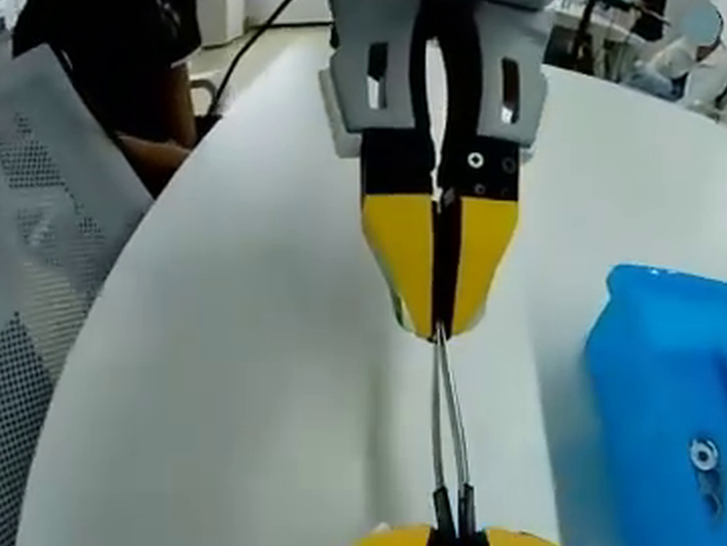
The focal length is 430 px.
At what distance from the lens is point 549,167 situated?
13.22 inches

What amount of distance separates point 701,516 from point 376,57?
0.182m

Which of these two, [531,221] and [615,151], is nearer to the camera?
[531,221]

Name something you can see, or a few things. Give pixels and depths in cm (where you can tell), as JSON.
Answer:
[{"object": "container", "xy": [639, 370], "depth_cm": 13.5}, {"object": "tweezers", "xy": [446, 420]}, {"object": "washer", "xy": [701, 454], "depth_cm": 13.9}]

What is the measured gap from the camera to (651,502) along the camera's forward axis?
11.1cm

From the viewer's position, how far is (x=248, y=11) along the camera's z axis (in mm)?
3814

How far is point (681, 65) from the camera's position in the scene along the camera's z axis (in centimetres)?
164.7

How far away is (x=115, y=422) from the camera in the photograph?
6.60 inches

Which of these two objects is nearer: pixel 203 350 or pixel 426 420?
pixel 426 420

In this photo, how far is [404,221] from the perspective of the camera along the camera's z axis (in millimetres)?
130

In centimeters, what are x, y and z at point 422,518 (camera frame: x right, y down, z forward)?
(1.9, 9.1, 13.8)

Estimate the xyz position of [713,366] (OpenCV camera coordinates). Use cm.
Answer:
(20.1, 4.8, 18.2)

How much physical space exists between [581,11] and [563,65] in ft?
1.231

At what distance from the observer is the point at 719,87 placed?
1533 millimetres

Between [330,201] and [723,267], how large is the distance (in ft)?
1.019

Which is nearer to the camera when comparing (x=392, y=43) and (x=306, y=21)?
(x=392, y=43)

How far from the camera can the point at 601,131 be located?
0.416m

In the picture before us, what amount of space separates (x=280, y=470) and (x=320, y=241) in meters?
0.138
